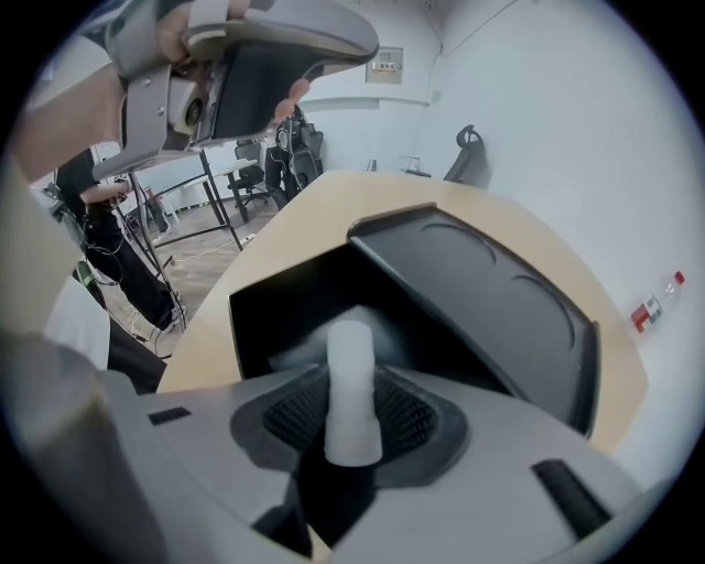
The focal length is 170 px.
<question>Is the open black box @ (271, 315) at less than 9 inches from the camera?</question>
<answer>Yes.</answer>
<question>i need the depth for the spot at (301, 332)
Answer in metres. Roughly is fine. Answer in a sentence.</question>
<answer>The camera is separated from the spot at (301, 332) by 0.17 metres.</answer>
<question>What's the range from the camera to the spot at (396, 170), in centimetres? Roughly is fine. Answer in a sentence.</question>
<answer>Looking through the camera, the spot at (396, 170) is about 229 centimetres away.</answer>
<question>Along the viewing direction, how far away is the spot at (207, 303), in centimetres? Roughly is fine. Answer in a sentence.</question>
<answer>The depth of the spot at (207, 303) is 19 centimetres.</answer>
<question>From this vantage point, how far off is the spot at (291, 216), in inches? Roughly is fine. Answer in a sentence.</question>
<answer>The spot at (291, 216) is at a depth of 14 inches.</answer>
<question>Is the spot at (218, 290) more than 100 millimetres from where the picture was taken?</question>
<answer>Yes.</answer>
